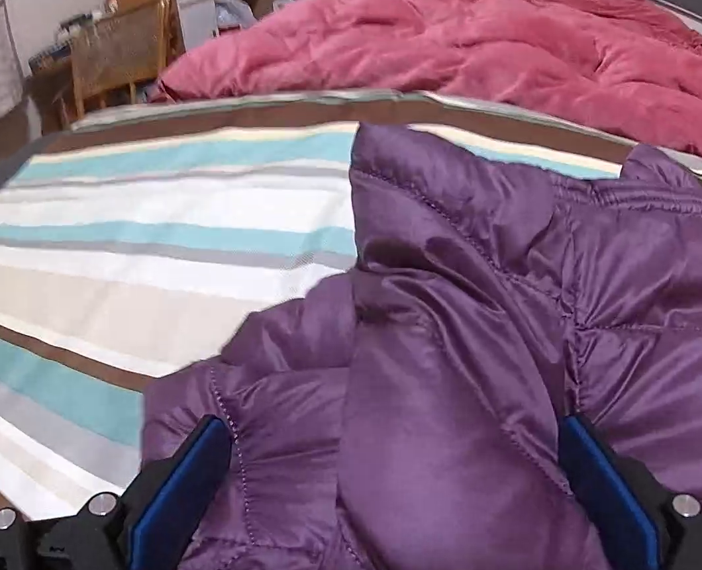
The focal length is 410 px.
Query: Okay, how far behind the spot at (202, 179) does the spot at (279, 57) sit (cm)? Roughly is fine. Digits only.
Result: 24
Query: How far is the spot at (608, 208) from where the picture was taken (cm)? Roughly is fine. Digits only.
Result: 14
Query: I'd like the distance from the camera to the spot at (633, 518). Report lengths in cm. Roughly is fine. Digits only.
Result: 5
Query: Find the depth of the spot at (81, 123). Report lengths in cm. Roughly is fine. Digits only.
Result: 41
Query: Straight-line distance, the spot at (202, 179) to the spot at (608, 208) (cm)? Roughly is fine. Digits only.
Result: 24
Query: Please tell me the depth of the spot at (246, 252) as seen from the camera. Report lengths in cm. Roughly is fine. Digits only.
Result: 21
Query: Please tell me the depth of the spot at (312, 192) as seen from the camera. Report lengths in cm. Roughly is fine. Digits only.
Result: 23
